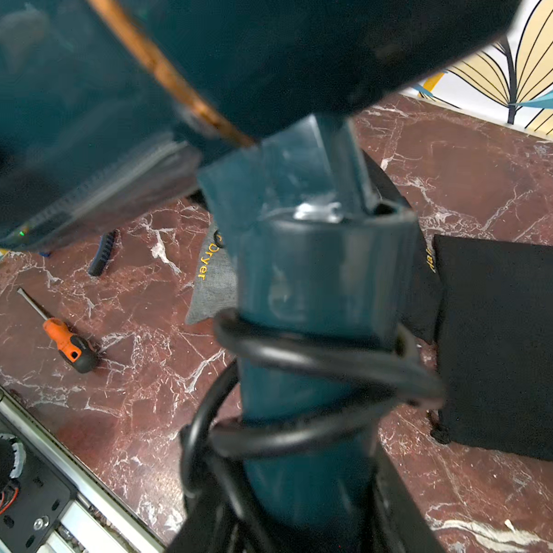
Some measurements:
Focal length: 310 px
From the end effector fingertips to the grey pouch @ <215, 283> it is 29.5 centimetres.
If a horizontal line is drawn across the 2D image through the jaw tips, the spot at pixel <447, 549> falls below it.
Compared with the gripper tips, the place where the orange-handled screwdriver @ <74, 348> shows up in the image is higher.
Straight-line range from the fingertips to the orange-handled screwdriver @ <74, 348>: 41.8 centimetres.
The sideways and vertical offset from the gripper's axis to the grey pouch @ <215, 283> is 10.5 centimetres to the left and 8.8 centimetres down.
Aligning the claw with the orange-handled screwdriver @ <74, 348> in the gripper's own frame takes 29.2 centimetres to the left and 17.0 centimetres down.
